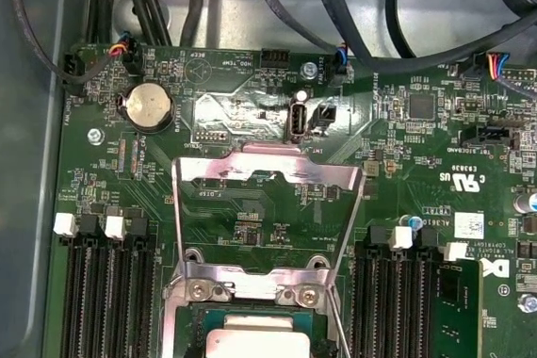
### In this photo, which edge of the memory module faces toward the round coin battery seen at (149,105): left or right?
left

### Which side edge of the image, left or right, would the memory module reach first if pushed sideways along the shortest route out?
right

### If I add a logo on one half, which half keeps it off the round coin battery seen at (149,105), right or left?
right

